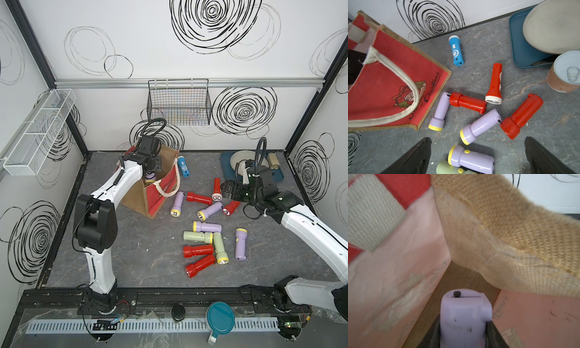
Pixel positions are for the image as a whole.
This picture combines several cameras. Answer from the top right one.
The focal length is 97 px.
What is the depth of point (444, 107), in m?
0.34
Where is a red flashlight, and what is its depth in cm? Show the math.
Pixel: (521, 116)
Edge pixels: (505, 133), (540, 97)
Apparent span = √((540 − 505)² + (133 − 97)²) = 50 px
Physical span ≈ 11.9 cm
Distance = focal length × physical span ÷ apparent span = 97 × 11.9 ÷ 50 = 23.1 cm
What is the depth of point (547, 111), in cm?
25.4
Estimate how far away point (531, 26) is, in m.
0.32
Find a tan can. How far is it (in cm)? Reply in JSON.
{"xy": [572, 72], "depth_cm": 20.9}
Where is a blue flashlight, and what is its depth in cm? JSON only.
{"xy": [455, 50], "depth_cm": 38.9}
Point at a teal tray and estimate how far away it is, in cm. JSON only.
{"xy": [519, 49], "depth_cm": 32.6}
